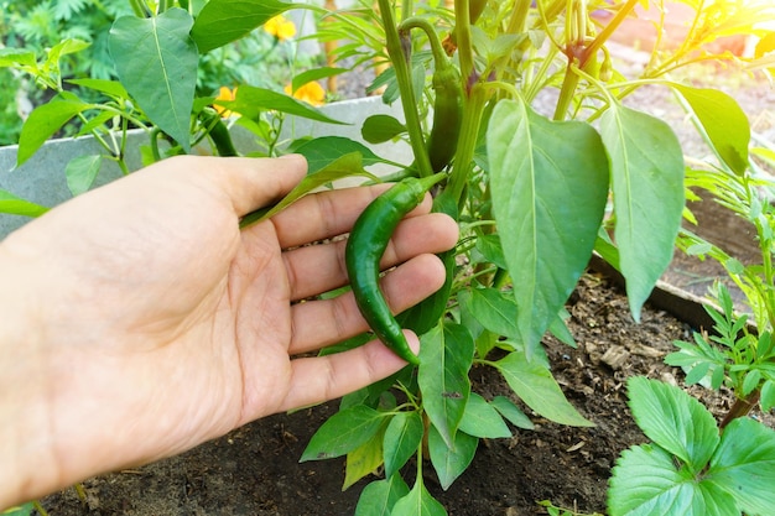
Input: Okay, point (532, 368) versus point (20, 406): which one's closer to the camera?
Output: Point (20, 406).
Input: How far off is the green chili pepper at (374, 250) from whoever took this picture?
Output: ~42.9 centimeters.
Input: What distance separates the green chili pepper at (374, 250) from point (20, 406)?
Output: ~17.9 centimeters.
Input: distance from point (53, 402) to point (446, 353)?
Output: ~19.0 centimeters.
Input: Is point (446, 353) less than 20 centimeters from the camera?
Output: No.
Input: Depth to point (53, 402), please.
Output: ~38.9 centimeters.
